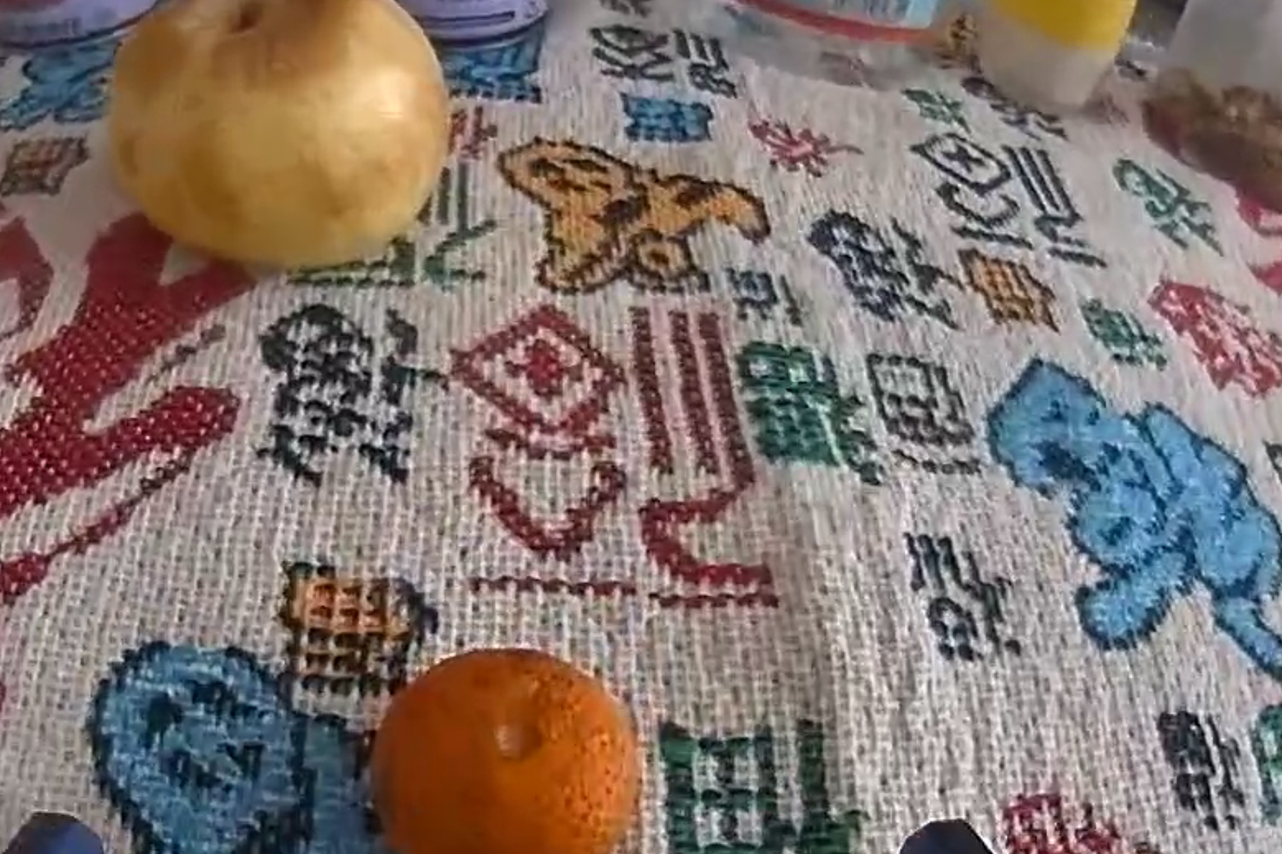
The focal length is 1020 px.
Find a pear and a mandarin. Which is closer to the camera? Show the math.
Pear: pixel (282, 112), depth ≈ 15.5 cm
Mandarin: pixel (509, 774), depth ≈ 11.2 cm
Depths: 11.2 < 15.5
Answer: mandarin
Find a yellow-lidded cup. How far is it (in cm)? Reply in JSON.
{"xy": [1059, 22], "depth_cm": 23.9}
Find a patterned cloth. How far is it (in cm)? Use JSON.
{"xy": [677, 476], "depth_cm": 16.4}
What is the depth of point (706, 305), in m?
0.191
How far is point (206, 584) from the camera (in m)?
0.148
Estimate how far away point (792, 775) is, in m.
0.135
